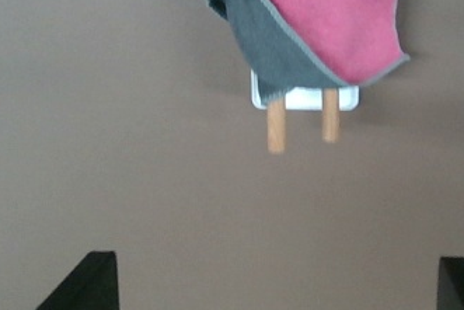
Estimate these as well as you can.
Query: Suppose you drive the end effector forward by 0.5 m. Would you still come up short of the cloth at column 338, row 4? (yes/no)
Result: no
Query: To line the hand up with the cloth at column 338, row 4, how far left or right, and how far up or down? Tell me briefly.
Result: 0.03 m right and 0.10 m up.
